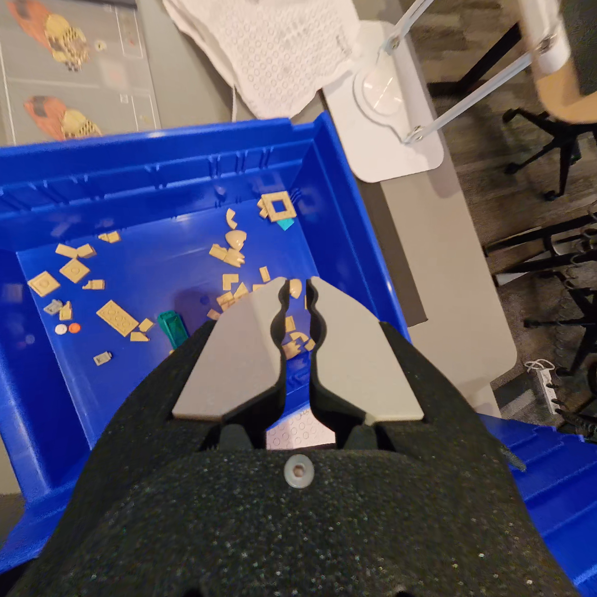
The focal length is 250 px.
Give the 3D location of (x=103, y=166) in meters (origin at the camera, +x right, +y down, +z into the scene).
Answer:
(-0.133, -0.090, 0.171)

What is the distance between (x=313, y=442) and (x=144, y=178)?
0.983 ft

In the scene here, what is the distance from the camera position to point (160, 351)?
0.240 meters

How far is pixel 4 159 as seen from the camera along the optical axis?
0.142 meters

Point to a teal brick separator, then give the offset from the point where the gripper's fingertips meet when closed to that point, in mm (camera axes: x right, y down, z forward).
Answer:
(173, 326), offset (-119, 36, 95)

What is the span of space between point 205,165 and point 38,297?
18.4 centimetres

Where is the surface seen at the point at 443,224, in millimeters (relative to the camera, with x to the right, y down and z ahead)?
(214, -109, 370)

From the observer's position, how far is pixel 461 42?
5.541ft

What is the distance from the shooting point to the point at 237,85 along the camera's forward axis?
28.2 centimetres

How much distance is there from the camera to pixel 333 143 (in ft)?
0.683

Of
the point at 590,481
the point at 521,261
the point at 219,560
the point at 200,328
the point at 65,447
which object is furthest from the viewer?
the point at 521,261

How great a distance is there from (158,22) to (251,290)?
30.9 centimetres

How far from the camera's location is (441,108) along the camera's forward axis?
156.1 centimetres

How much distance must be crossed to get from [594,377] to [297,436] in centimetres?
249.4

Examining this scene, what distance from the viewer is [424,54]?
5.148 ft

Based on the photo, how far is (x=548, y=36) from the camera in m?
0.204

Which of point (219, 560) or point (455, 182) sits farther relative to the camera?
point (455, 182)

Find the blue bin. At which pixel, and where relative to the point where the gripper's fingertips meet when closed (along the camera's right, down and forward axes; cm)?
(161,168), offset (-10.4, -9.0, 4.6)

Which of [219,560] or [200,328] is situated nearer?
[219,560]
